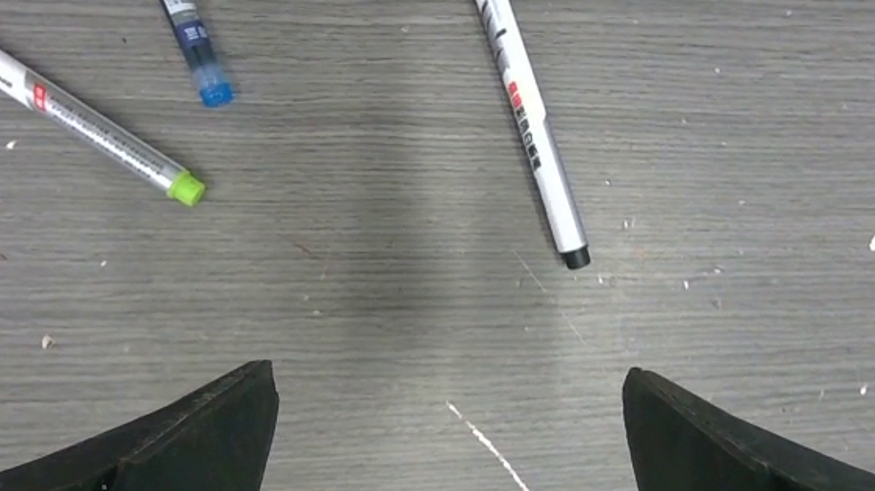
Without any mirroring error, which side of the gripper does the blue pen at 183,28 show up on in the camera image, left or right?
left

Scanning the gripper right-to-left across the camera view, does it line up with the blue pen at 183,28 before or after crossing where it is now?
after

